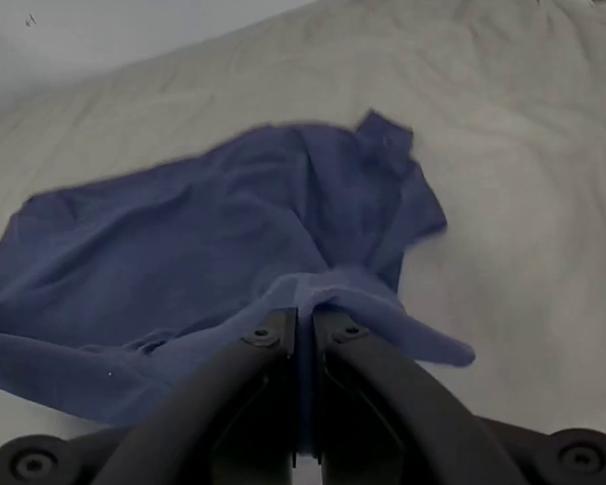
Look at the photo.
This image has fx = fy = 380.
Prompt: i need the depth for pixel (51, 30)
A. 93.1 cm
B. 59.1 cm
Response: A

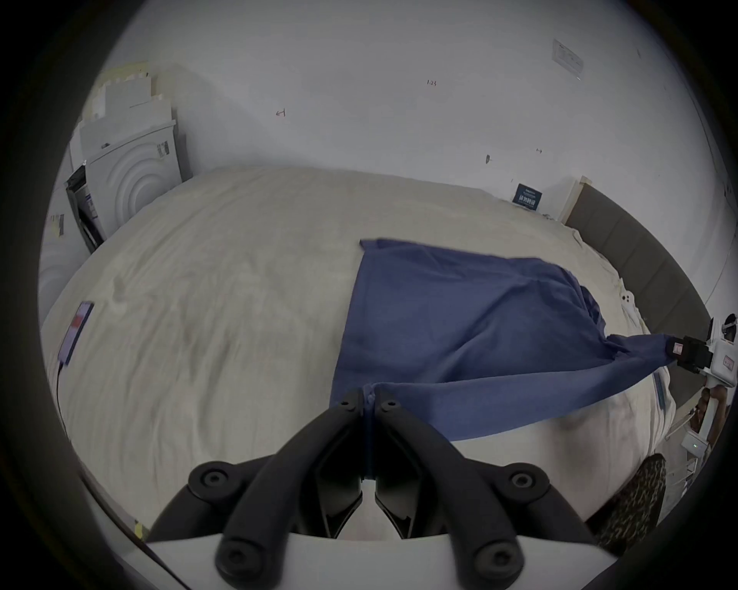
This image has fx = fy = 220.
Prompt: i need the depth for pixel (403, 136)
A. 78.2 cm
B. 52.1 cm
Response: A

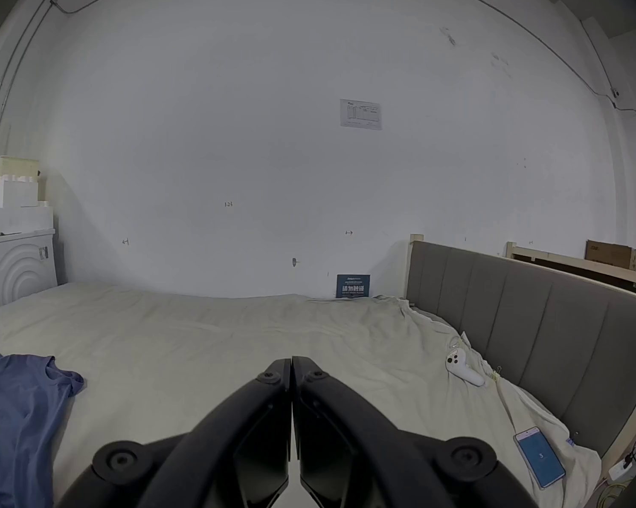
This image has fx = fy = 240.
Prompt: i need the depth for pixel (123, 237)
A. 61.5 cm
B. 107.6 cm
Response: B

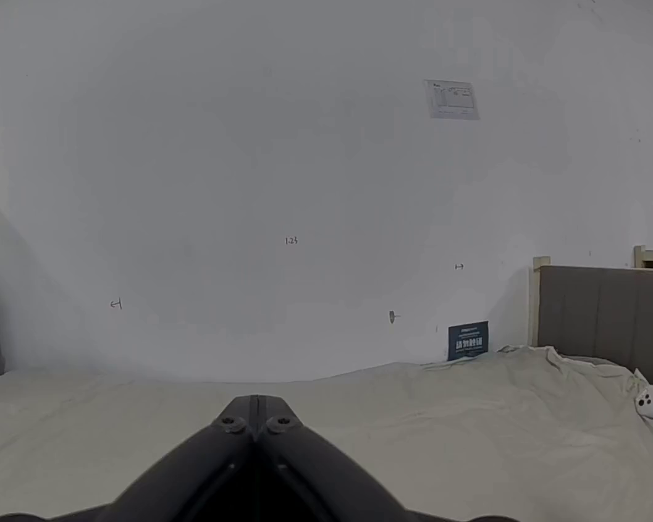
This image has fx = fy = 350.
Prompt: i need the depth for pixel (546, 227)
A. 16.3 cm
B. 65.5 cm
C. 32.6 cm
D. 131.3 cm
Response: D

